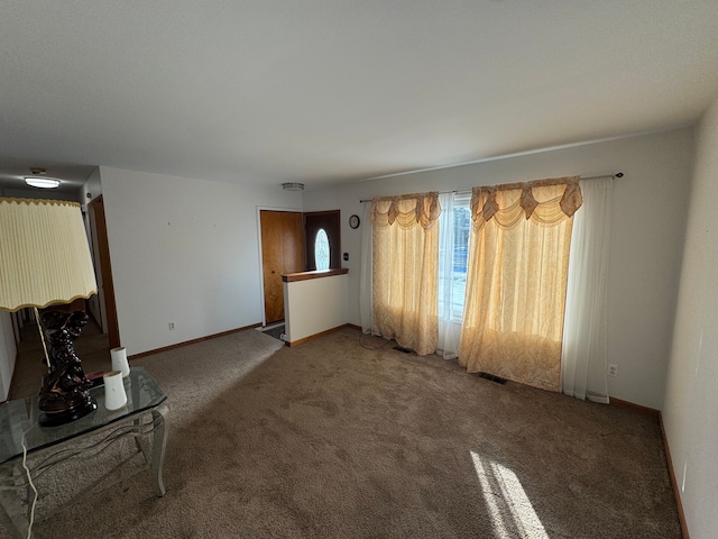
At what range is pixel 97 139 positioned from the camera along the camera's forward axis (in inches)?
90.2

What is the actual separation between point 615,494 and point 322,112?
2.84m

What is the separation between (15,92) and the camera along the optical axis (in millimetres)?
1512

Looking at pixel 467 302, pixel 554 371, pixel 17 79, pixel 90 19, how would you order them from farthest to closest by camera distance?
pixel 467 302
pixel 554 371
pixel 17 79
pixel 90 19

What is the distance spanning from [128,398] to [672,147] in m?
3.99

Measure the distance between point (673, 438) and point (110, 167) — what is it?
5.45 m

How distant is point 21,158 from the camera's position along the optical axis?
280 cm

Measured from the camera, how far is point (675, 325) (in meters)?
2.11

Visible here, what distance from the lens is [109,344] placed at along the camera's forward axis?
3.89 meters

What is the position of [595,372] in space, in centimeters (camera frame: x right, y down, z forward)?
(209, 91, 257)

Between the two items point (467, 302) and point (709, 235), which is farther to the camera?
point (467, 302)

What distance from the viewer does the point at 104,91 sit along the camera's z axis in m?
1.52

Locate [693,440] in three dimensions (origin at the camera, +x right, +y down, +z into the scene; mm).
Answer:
(1684, 860, 1457)

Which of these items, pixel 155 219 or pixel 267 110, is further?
pixel 155 219

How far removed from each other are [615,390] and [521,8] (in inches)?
117

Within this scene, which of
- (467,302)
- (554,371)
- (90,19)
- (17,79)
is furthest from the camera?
(467,302)

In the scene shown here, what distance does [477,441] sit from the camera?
2.10m

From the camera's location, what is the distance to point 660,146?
218cm

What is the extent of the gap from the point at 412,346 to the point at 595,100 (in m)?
2.95

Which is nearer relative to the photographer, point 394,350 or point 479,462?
point 479,462

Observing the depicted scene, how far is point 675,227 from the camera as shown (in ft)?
7.11

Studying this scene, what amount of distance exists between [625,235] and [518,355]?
1.38 meters

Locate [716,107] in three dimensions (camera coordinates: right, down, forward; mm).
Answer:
(1951, -885, 1582)
